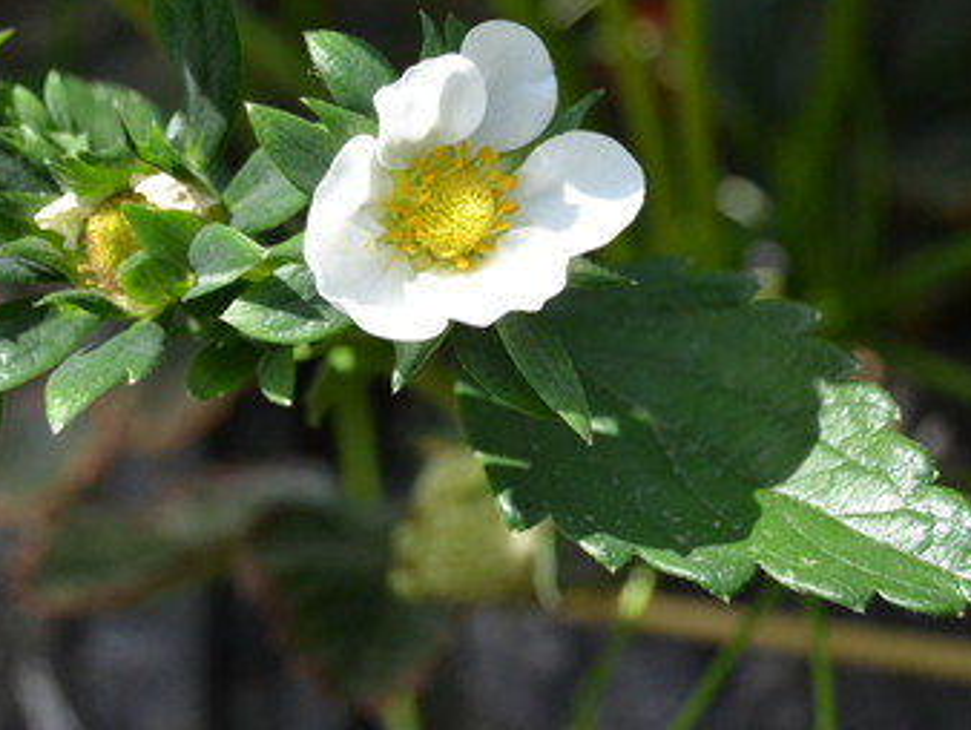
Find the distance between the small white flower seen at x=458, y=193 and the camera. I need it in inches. 8 inches.
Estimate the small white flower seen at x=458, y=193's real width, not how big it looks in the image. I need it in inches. 1 inch.
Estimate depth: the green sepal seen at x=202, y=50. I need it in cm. 21 centimeters.
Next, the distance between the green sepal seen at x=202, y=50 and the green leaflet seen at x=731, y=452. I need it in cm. 5 centimeters.
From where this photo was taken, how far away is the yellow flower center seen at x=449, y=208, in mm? 205 millimeters.
